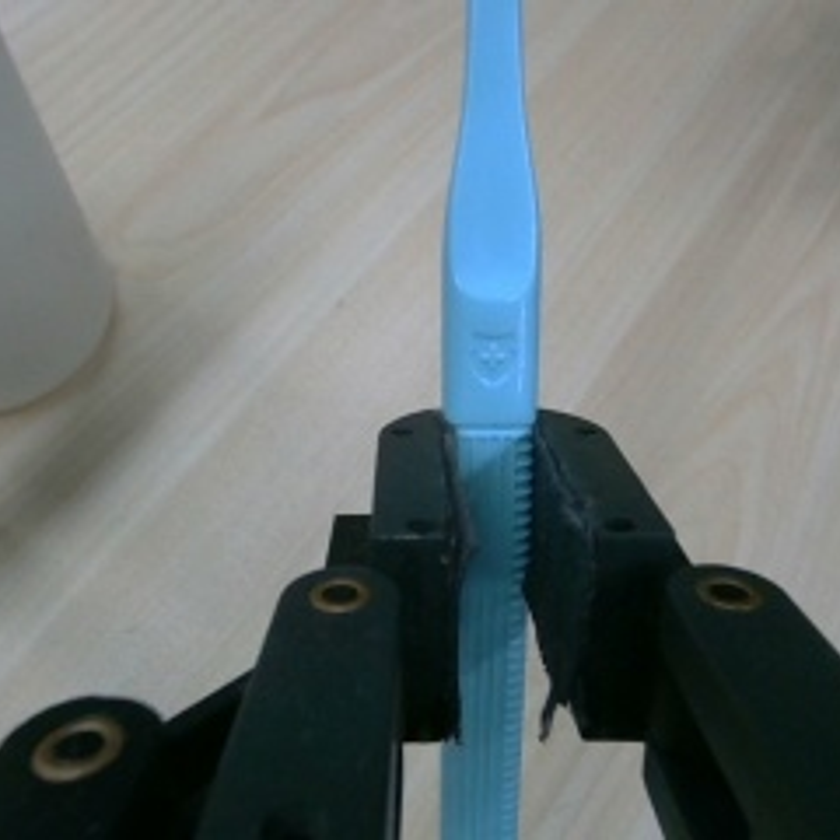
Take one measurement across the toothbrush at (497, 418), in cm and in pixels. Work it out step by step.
Actual size ≈ 1.0 cm
Edges: (449, 418), (533, 418)
Size in pixels = 533 - 449 = 84 px
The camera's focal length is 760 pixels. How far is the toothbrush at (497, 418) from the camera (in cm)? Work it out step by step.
Distance = focal length * actual size / size in pixels = 760 * 1.0 / 84 = 9.0 cm
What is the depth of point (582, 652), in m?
0.076
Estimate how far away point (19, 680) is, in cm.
18.9
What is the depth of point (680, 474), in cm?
22.4
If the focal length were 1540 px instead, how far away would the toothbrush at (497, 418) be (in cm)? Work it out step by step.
Distance = focal length * actual size / size in pixels = 1540 * 1.0 / 84 = 18.3 cm
